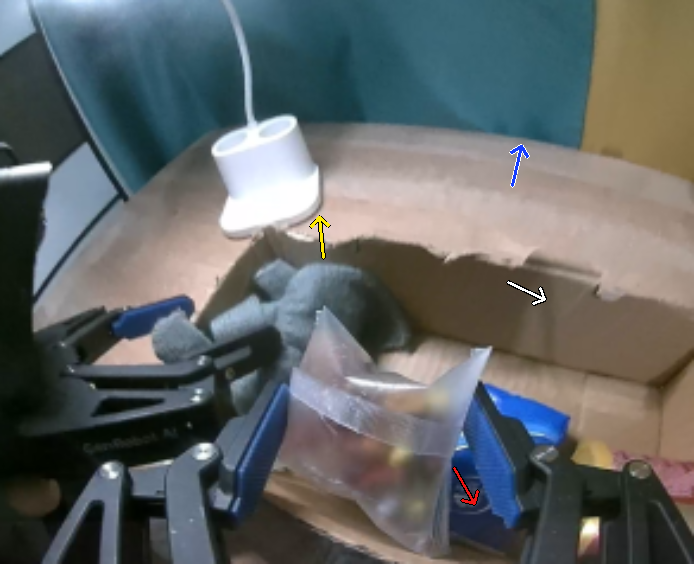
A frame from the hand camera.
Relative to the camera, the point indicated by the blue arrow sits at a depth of 0.326 metres.
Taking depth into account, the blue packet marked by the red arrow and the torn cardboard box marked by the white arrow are 0.096 metres apart.
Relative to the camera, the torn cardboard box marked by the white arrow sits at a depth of 0.135 metres.
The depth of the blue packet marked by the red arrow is 0.114 metres.
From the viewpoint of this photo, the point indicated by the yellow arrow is 0.308 metres away.
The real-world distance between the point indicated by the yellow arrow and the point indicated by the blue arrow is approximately 0.238 metres.
